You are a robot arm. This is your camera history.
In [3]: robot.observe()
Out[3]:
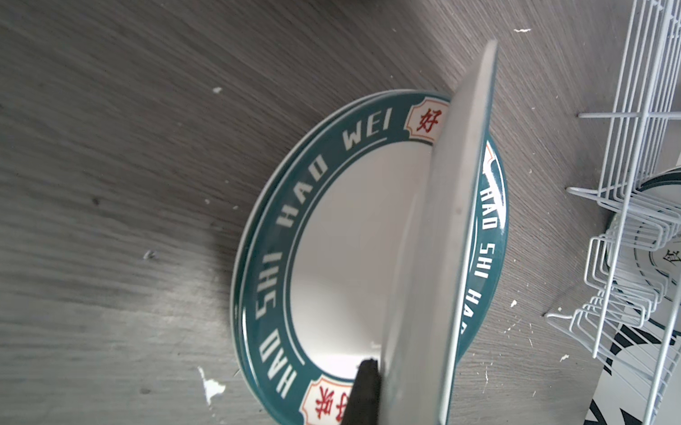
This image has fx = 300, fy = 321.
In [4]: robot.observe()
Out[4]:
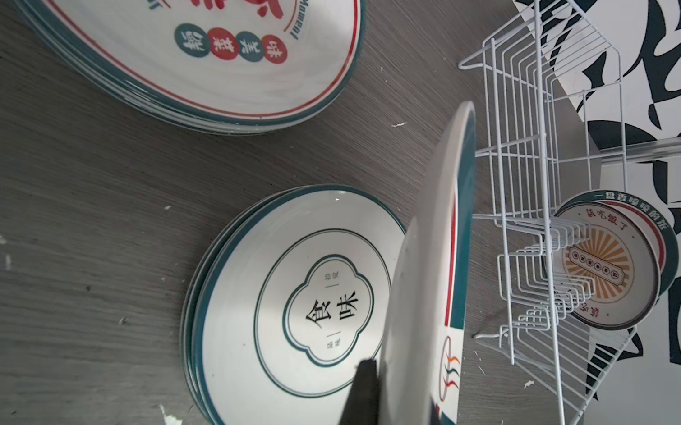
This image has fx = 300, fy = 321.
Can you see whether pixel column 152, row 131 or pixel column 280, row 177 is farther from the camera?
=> pixel column 280, row 177
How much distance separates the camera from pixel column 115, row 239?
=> 0.196 meters
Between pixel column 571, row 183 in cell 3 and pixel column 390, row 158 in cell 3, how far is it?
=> 0.298 meters
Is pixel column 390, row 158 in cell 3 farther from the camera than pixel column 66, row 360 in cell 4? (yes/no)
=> no
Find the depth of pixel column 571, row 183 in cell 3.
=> 0.307 meters
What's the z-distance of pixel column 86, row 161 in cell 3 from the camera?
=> 0.113 meters
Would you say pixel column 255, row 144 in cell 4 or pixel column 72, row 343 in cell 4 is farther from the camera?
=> pixel column 255, row 144 in cell 4
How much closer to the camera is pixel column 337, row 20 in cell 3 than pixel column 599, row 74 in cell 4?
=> 0.423 meters
